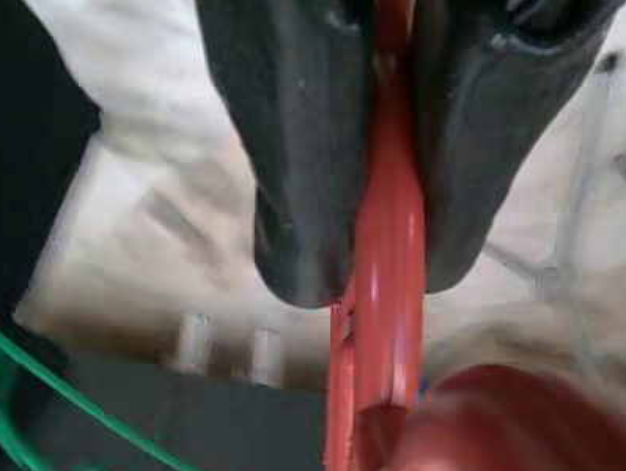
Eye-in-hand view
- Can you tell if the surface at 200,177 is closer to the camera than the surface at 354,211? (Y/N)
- N
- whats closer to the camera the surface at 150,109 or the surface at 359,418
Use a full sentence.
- The nearer to the camera, of the surface at 150,109 and the surface at 359,418, is the surface at 359,418.
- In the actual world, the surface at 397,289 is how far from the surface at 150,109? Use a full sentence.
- The segment joining the surface at 397,289 and the surface at 150,109 has a length of 1115 mm.
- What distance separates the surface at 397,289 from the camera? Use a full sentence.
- From the viewpoint of this photo, the surface at 397,289 is 70 mm away.
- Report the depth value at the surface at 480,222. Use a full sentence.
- The surface at 480,222 is at a depth of 74 mm.
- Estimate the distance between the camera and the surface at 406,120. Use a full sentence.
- The estimated depth of the surface at 406,120 from the camera is 71 mm.
